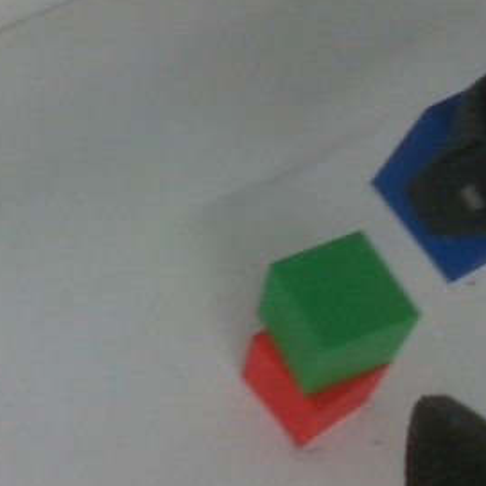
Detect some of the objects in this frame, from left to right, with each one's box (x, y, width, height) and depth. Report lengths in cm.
red cube: [244, 330, 145, 117]; 41.7 cm
green cube: [258, 231, 162, 162]; 36.8 cm

